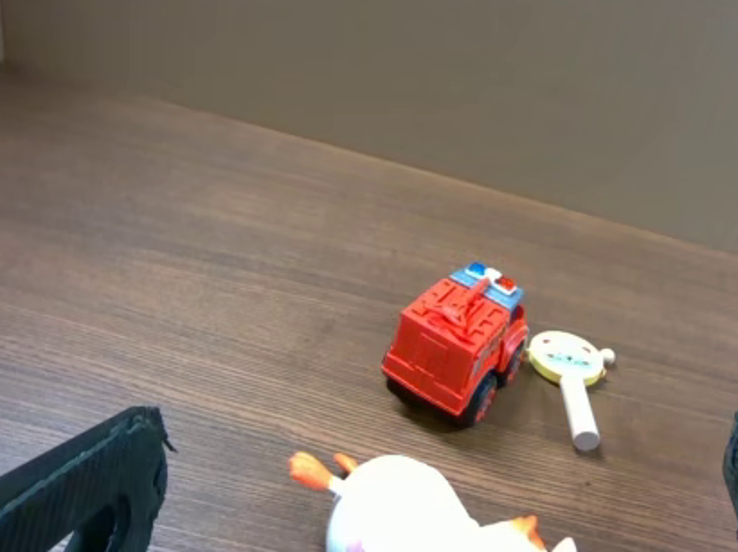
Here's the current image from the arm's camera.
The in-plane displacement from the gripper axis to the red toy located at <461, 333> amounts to 0.6 centimetres right and 10.6 centimetres down.
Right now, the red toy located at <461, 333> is 20.4 centimetres from the gripper tips.
